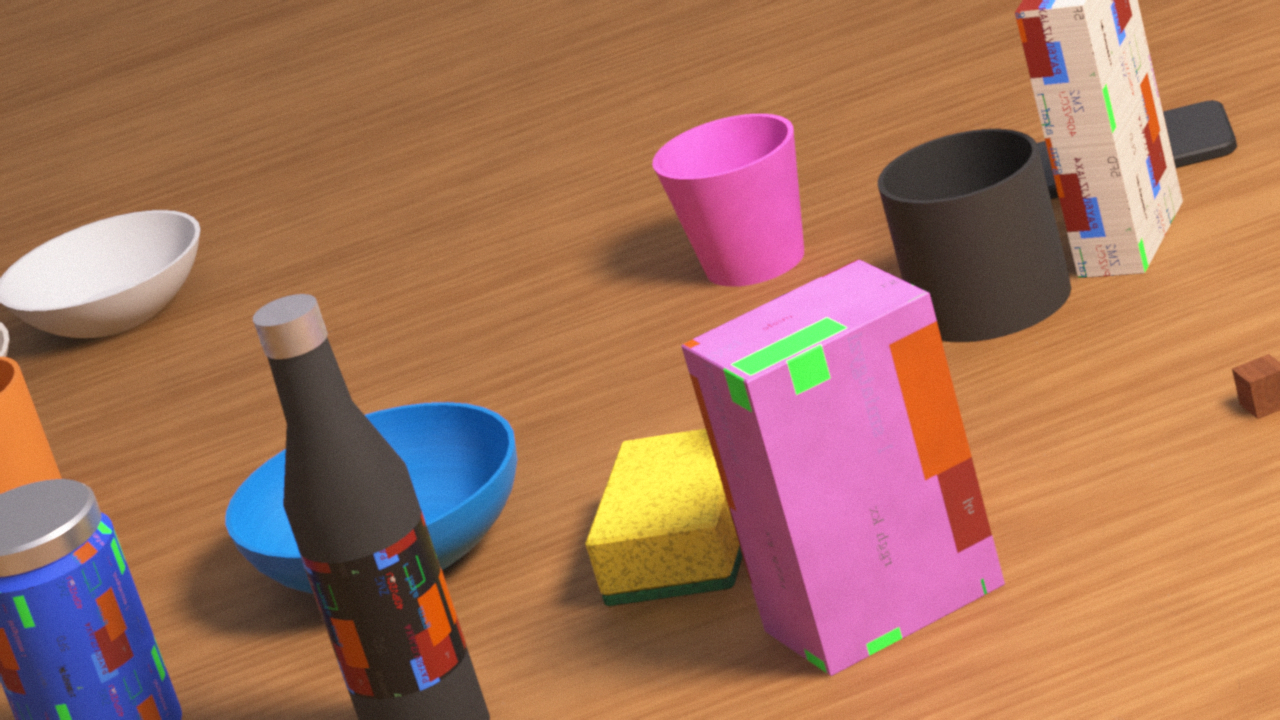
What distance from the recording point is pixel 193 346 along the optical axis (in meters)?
2.28

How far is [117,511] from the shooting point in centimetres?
209.3

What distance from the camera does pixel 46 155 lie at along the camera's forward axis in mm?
2661

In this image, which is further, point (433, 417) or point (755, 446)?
point (433, 417)

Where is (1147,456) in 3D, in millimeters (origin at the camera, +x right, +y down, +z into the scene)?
(250, 48, 1831)

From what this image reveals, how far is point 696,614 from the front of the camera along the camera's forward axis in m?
1.81

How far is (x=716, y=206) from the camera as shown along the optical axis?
2108 mm

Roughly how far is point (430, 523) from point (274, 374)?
204 mm

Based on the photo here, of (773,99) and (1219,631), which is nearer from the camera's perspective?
(1219,631)

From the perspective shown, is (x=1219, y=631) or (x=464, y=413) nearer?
(x=1219, y=631)

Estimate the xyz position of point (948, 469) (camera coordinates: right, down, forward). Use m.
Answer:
(0.143, 0.051, 1.722)

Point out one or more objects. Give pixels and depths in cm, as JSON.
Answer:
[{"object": "bowl", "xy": [103, 274], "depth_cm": 239.1}, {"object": "block", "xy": [1258, 385], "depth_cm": 182.8}]

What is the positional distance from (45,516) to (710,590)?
1.066 feet

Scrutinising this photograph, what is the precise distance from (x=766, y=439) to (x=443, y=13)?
1093mm

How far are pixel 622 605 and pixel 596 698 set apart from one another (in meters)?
0.09

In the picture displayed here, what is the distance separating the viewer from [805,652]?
1739 mm

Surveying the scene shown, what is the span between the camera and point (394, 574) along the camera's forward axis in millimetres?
1708

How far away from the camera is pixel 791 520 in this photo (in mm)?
1689
